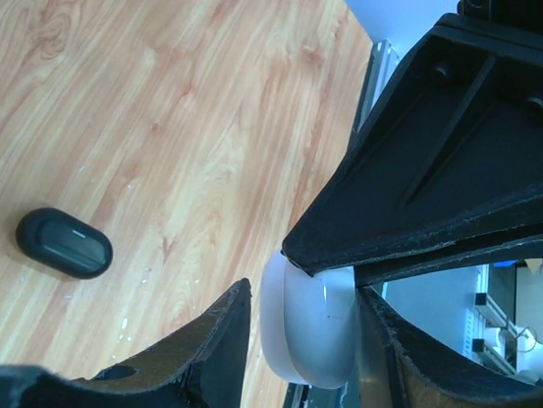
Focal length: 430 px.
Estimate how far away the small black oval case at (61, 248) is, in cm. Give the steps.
Actual size ~ 3.8 cm
Edges: (52, 267), (76, 219)
Size in pixels = sqrt((76 - 52)**2 + (267 - 219)**2) = 54 px
Depth = focal length * actual size / size in pixels = 430 * 3.8 / 54 = 30.3 cm
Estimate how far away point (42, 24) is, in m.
0.32
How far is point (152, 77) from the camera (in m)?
0.39
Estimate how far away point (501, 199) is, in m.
0.11
